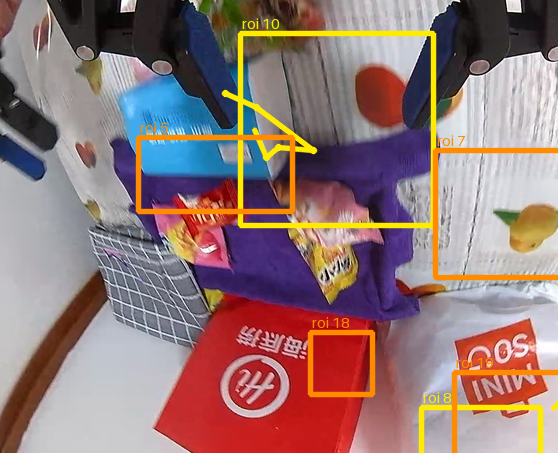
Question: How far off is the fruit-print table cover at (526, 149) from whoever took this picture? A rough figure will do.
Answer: It's about 159 millimeters away.

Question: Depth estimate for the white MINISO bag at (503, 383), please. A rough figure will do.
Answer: The depth is 177 millimeters.

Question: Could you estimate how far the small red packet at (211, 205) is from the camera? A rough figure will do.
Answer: The depth is 301 millimeters.

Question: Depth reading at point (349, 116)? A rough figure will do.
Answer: Looks like 211 millimeters.

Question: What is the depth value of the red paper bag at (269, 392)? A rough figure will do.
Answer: The depth is 291 millimeters.

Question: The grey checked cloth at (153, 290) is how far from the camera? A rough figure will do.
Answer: Estimated at 491 millimeters.

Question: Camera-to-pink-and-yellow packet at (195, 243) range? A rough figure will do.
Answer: I'd say 344 millimeters.

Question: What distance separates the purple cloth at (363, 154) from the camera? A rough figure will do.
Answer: It's about 203 millimeters away.

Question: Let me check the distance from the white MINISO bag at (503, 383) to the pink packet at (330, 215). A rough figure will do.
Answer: It's about 234 millimeters.

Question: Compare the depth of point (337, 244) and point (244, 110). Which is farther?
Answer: Point (337, 244), by depth.

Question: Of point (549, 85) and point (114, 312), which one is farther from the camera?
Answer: My answer is point (114, 312).

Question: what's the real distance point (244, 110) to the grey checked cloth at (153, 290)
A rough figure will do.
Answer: Looks like 424 millimeters.

